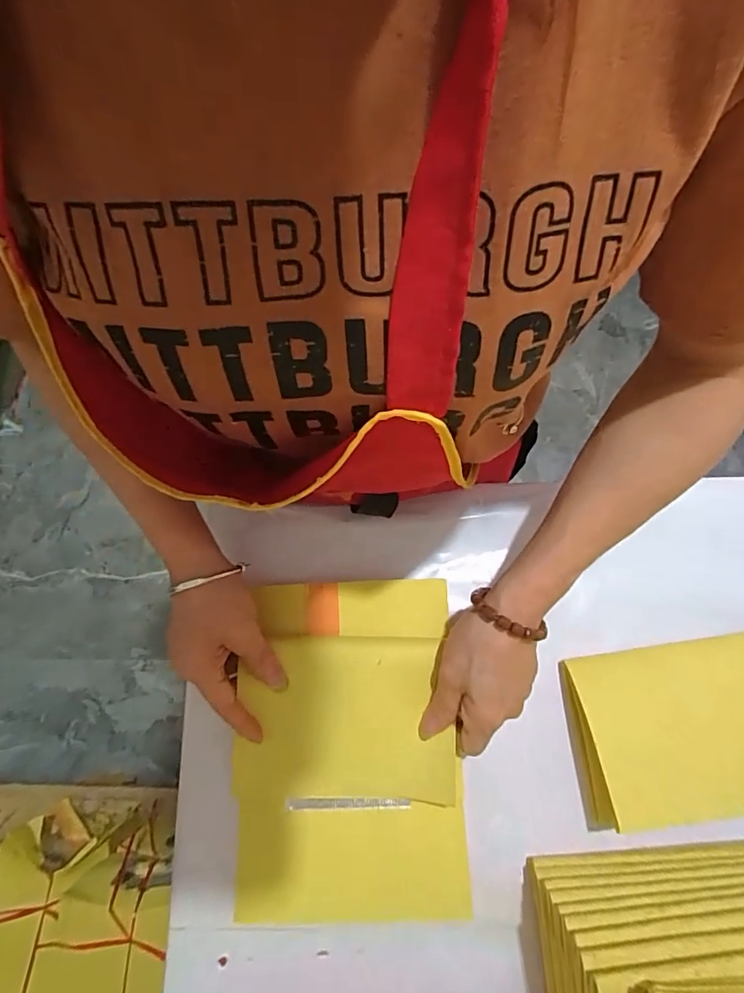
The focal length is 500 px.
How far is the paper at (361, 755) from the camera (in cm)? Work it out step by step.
Edges: (351, 582), (351, 923)
True size ≈ 25.1 cm
Apparent size = 923 - 582 = 341 px
Distance = focal length × true size / apparent size = 500 × 25.1 / 341 = 36.8 cm
